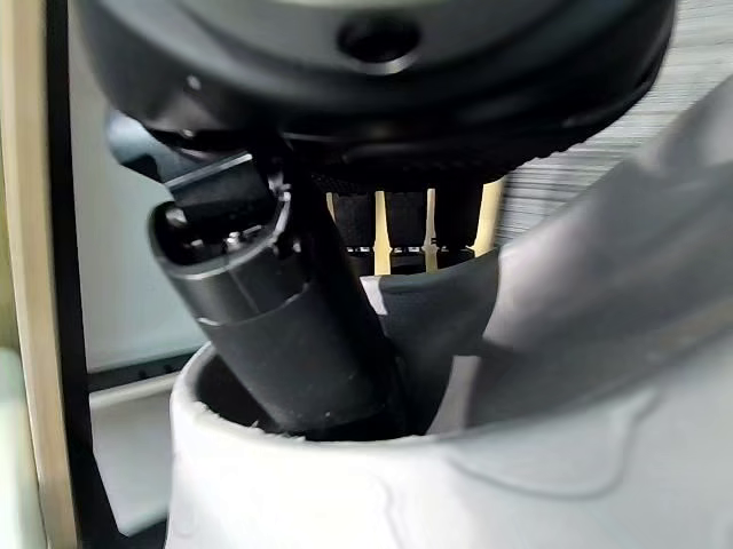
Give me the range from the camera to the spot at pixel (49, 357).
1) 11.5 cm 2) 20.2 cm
2)

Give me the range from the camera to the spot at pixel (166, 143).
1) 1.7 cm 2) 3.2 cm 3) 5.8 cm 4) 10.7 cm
3)

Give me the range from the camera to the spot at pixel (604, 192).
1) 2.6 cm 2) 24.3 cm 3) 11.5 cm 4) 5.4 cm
3)

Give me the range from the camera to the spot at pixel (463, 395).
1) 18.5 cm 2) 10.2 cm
2)

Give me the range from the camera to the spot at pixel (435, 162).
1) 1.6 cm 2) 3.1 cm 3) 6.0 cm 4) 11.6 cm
3)

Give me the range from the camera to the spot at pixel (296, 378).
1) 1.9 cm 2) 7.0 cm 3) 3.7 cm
2)

